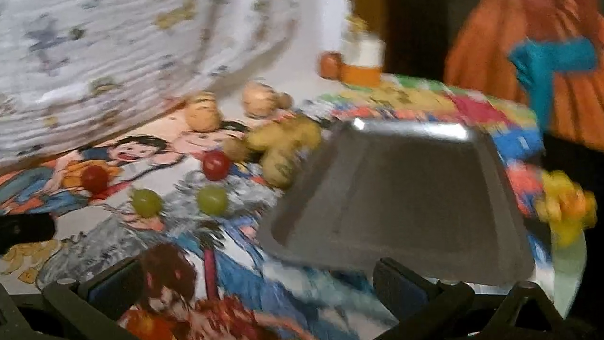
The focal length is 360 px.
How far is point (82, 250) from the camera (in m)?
0.245
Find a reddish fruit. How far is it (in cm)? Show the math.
Location: (215, 165)
Edges: (201, 166), (230, 166)
Size in pixels = 230 - 201 = 29 px
Physical size: about 2.8 cm
Distance from the camera = focal length * physical size / size in pixels = 360 * 2.8 / 29 = 34.8 cm
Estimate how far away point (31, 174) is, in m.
0.363
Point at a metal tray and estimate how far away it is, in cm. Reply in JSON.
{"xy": [421, 195], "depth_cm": 29.9}
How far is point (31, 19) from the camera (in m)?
0.307
